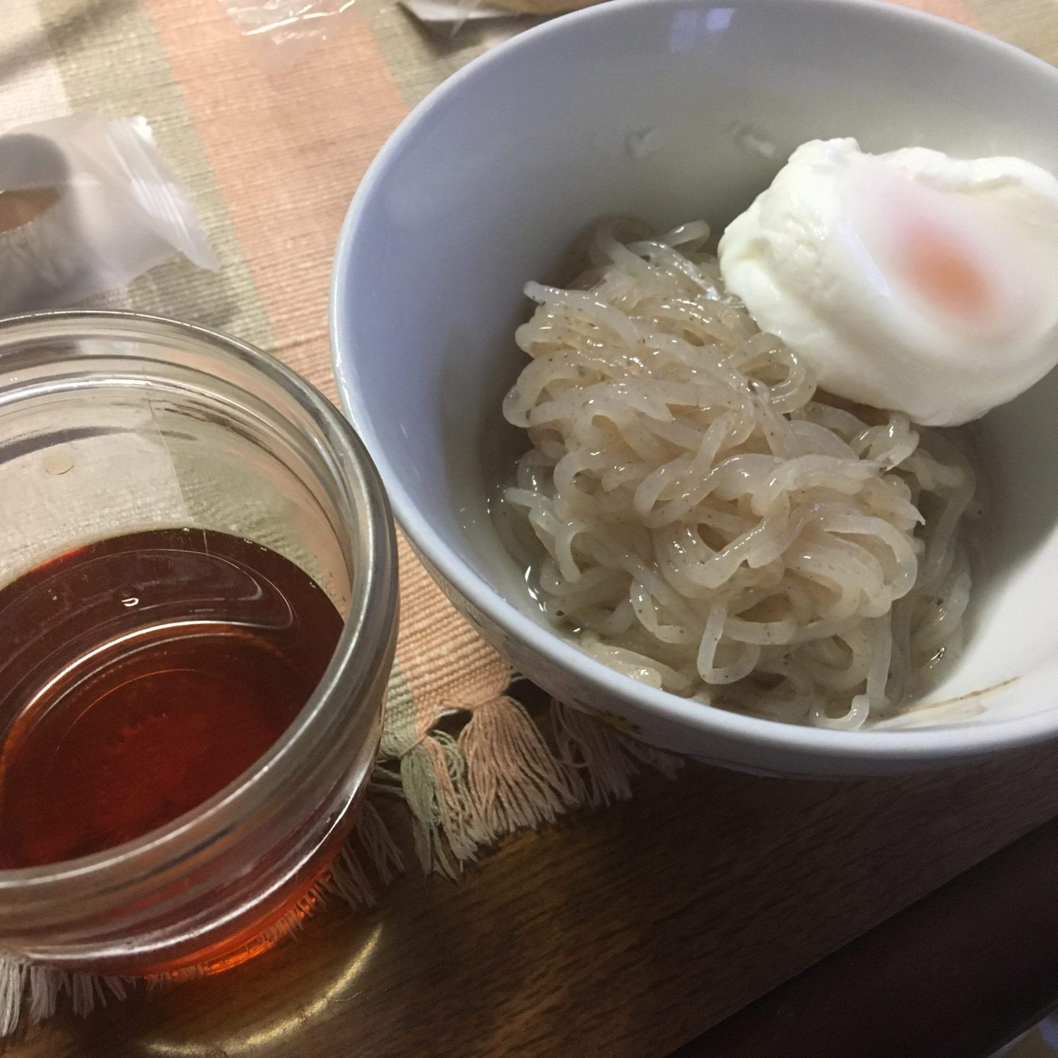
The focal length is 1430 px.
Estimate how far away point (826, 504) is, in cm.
25.6
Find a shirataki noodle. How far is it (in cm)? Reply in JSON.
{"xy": [724, 501], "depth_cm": 26.0}
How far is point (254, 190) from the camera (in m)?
0.326
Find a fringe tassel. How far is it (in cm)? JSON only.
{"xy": [514, 770], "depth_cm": 24.4}
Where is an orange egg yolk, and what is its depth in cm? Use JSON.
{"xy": [944, 271], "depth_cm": 26.8}
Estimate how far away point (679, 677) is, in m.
0.255
